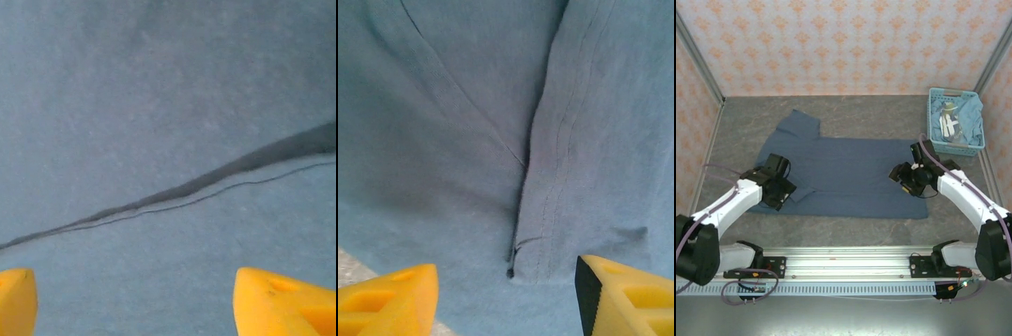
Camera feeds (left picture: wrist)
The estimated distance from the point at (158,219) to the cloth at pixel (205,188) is 1.3 inches.
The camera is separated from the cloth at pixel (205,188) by 6.9 inches.
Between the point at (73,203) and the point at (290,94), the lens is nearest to the point at (290,94).
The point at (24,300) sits 3.3 inches from the camera.
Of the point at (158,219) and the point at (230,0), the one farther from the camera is the point at (158,219).
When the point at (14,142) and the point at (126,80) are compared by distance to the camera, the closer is the point at (126,80).
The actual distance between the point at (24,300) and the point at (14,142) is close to 5.9 inches.
